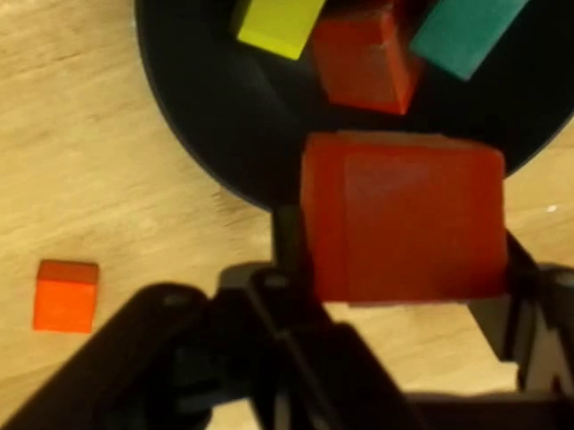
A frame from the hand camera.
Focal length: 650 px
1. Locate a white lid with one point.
Not in the image
2. What's the range from the camera to the green block (metres)?
0.245 m
3. Need to know the nearer one: the surface at x=65, y=210 or the yellow block.
The yellow block
4. farther from camera: the black bowl seen at x=200, y=95 or the surface at x=225, y=400?
The black bowl seen at x=200, y=95
5. How far is the surface at x=46, y=263 from me, looking through this camera (metres)?
0.319 m
6. Pick the nearer of the surface at x=125, y=197 and the red block seen at x=414, y=218.
The red block seen at x=414, y=218
7. Find the distance between the surface at x=132, y=14 and the camera. Answer in metres.
0.266 m
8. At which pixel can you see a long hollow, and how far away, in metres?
Not in frame
